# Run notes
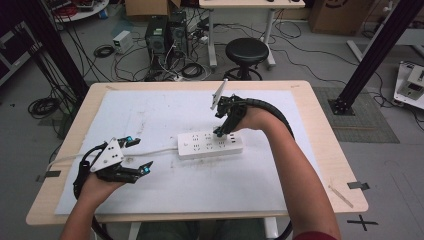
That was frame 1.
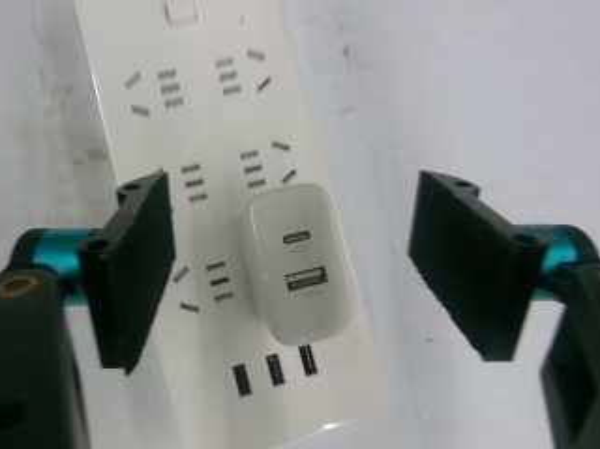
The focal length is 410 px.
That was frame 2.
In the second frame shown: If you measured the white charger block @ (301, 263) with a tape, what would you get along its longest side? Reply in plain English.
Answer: Roughly 6.1 cm.
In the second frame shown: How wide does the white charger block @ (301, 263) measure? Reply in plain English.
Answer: Something like 3.4 cm.
